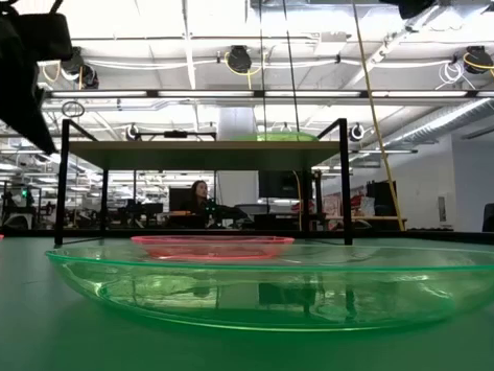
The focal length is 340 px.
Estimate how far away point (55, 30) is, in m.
0.344
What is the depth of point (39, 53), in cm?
36.7
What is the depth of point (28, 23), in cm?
33.6
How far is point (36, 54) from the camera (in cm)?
36.8
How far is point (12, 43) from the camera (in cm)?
32.5
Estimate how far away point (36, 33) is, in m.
0.337
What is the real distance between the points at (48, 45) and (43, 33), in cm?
1.5
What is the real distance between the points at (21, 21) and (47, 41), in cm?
2.8
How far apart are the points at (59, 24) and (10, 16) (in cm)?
8.1
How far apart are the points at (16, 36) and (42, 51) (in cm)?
9.9
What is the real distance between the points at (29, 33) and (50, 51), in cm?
3.3
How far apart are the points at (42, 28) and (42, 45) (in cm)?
1.7
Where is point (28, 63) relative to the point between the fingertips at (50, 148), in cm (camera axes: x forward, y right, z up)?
-4.8, 0.2, 7.2
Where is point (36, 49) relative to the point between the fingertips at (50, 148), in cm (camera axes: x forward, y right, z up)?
0.0, -1.5, 10.4
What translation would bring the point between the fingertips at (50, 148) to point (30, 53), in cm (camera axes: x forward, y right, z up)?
0.6, -2.4, 10.2
